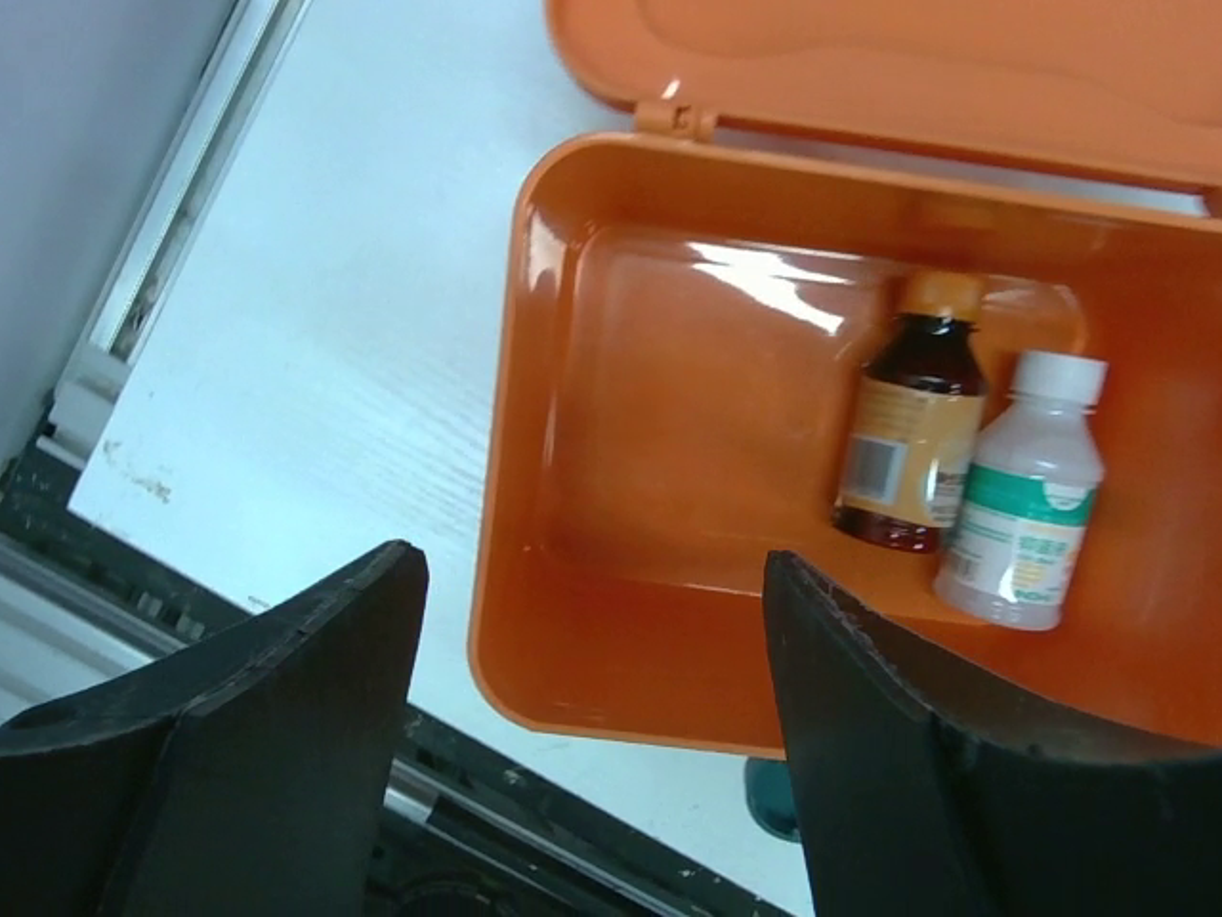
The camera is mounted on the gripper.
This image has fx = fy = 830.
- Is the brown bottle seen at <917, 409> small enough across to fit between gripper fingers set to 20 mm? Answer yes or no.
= no
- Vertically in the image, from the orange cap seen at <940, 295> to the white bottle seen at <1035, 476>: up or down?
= down
